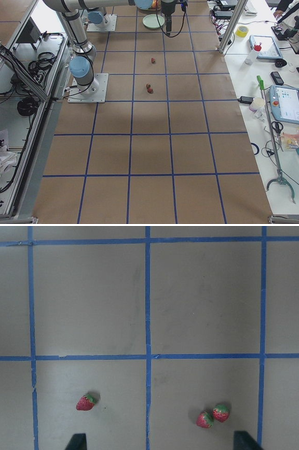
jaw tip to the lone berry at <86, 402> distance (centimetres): 35.0
